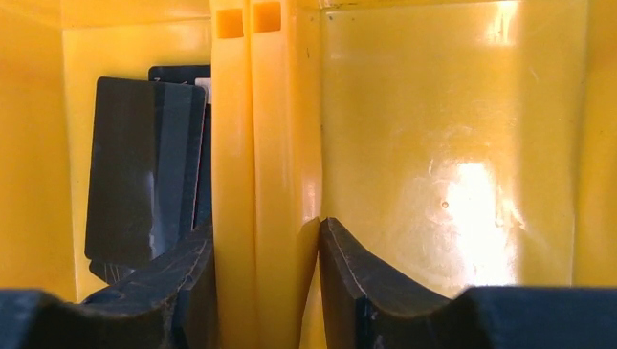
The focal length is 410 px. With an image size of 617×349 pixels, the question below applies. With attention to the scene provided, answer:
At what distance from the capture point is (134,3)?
0.17 m

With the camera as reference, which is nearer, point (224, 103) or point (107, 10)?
point (224, 103)

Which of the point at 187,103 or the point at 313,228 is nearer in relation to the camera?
the point at 313,228

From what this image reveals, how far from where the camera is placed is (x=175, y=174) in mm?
175

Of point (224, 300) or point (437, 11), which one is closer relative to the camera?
point (224, 300)

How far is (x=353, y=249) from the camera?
108 millimetres

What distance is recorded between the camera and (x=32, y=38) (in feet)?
0.59

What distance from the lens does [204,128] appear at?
174 millimetres

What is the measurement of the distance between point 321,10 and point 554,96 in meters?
0.10

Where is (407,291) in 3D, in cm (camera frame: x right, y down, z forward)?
(1.9, 2.2, 8.0)

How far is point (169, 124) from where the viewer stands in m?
0.18

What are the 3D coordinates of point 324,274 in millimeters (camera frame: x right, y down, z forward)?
(3, 22, 90)

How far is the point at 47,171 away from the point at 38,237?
32 mm

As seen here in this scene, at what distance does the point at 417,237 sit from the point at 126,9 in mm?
157

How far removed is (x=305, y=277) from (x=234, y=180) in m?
0.03

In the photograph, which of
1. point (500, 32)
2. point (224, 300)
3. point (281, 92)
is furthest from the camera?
point (500, 32)

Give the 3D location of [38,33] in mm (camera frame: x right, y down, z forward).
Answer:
(-124, -64, 181)

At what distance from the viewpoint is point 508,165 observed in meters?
0.17

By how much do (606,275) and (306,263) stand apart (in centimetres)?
13.1

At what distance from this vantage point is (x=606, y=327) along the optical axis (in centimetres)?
3.5

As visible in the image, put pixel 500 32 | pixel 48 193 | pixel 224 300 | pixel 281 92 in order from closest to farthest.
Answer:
pixel 224 300
pixel 281 92
pixel 500 32
pixel 48 193

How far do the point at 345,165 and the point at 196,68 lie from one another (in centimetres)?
7.8

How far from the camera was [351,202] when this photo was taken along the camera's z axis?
17.8cm
